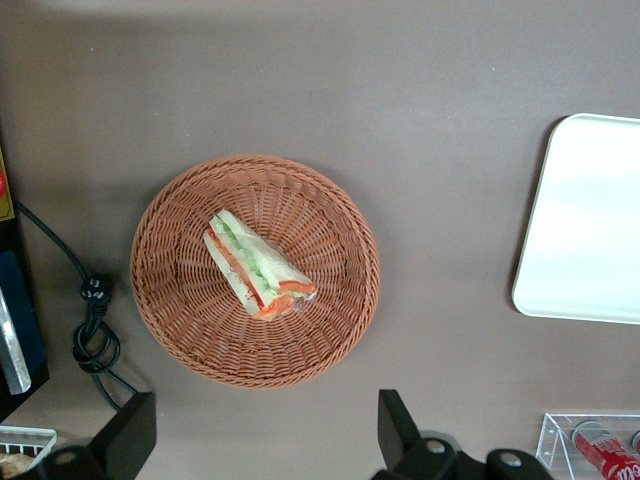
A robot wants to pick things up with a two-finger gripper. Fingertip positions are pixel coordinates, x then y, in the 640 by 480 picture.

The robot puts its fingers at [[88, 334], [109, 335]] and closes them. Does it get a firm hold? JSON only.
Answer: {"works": false, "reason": "too_narrow"}

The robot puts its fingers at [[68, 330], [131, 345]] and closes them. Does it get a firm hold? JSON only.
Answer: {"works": true}

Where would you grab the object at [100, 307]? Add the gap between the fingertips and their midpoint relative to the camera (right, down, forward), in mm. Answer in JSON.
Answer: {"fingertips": [[74, 317], [115, 320]], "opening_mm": 54, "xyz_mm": [-307, 100, 520]}

